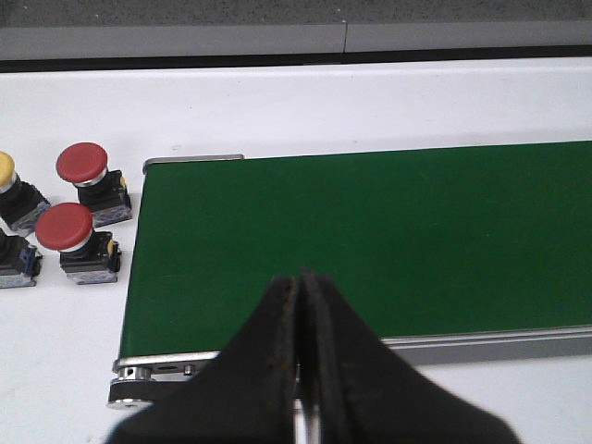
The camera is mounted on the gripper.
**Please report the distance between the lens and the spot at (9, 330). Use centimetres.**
35

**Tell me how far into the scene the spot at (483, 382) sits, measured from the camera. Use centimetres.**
33

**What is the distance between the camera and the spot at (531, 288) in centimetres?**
30

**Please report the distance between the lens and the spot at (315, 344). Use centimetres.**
9

